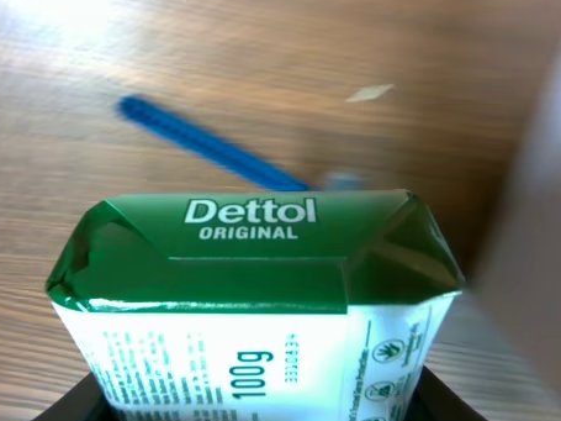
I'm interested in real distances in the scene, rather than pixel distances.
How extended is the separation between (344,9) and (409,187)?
9.5 cm

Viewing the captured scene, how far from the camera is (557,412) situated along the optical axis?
29.0 cm

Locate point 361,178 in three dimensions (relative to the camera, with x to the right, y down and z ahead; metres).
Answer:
(0.042, -0.017, 0.212)

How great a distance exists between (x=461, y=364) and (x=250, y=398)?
252mm

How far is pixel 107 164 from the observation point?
20.1 centimetres

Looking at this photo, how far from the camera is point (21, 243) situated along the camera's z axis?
8.43 inches

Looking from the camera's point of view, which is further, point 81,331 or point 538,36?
point 538,36

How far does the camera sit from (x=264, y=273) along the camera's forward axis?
0.052m

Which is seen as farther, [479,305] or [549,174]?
[479,305]

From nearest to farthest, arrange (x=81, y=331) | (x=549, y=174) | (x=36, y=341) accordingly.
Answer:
1. (x=81, y=331)
2. (x=549, y=174)
3. (x=36, y=341)

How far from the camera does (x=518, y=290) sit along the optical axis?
0.657ft

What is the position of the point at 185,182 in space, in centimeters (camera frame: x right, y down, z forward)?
(-5.0, -1.5, 20.7)

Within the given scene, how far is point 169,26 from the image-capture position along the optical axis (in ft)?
0.584

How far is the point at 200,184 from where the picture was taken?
0.683 ft

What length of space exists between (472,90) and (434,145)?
31 mm

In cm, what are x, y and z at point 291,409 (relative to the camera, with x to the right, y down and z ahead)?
(0.2, 3.1, 6.2)

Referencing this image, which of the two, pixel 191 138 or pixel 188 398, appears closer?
pixel 188 398

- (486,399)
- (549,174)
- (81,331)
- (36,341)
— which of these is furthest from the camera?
(486,399)

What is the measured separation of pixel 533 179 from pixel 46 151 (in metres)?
0.243

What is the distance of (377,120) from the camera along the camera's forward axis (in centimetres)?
20.1

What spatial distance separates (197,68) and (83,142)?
6.9 centimetres

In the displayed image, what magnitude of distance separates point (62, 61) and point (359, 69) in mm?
139

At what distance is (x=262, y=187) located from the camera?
210 millimetres
